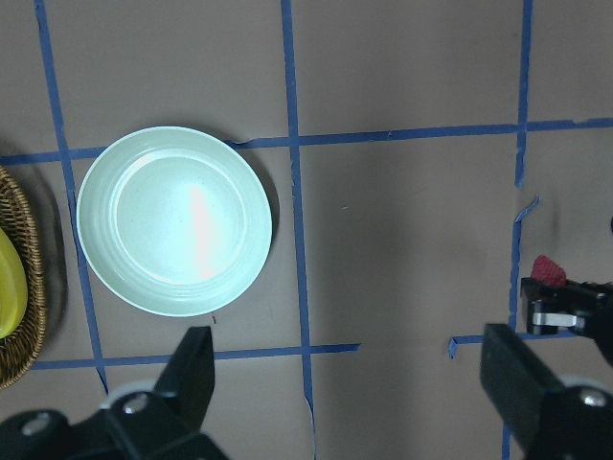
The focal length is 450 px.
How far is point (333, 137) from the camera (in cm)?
46.5
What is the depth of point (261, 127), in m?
0.461
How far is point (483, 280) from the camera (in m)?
0.503
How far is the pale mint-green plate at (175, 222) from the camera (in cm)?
46.2
